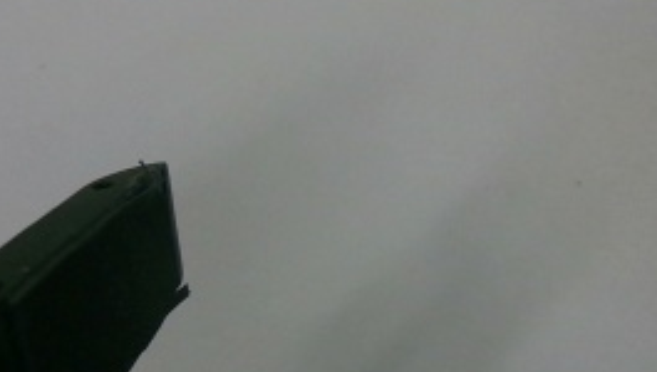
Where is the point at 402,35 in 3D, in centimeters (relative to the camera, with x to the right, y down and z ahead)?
(3.3, -6.6, 23.1)

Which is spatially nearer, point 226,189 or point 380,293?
point 380,293

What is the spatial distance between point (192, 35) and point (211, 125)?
51 millimetres

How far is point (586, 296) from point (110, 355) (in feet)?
0.48

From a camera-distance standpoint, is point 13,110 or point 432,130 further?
point 13,110

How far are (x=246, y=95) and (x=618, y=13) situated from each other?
6.67 inches

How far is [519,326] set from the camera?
0.17 metres

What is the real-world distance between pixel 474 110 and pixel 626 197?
65 mm

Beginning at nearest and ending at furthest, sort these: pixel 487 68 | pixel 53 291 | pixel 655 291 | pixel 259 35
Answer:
1. pixel 53 291
2. pixel 655 291
3. pixel 487 68
4. pixel 259 35

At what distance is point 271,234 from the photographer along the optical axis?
193 mm

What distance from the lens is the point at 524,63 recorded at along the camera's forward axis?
217mm

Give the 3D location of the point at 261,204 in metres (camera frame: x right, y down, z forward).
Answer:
(-0.023, 0.006, 0.198)

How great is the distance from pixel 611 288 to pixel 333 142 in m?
0.11

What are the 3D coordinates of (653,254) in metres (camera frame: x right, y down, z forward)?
(0.111, 0.024, 0.173)

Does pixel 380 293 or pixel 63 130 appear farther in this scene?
pixel 63 130

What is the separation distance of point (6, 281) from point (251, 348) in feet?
0.39

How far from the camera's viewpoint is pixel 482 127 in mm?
204

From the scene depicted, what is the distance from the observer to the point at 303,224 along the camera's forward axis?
0.19 metres

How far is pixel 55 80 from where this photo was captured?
0.24 meters

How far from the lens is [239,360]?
0.17 meters

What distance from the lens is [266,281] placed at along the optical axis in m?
0.18

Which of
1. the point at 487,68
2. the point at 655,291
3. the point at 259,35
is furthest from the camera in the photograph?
the point at 259,35

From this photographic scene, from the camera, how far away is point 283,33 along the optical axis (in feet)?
0.78
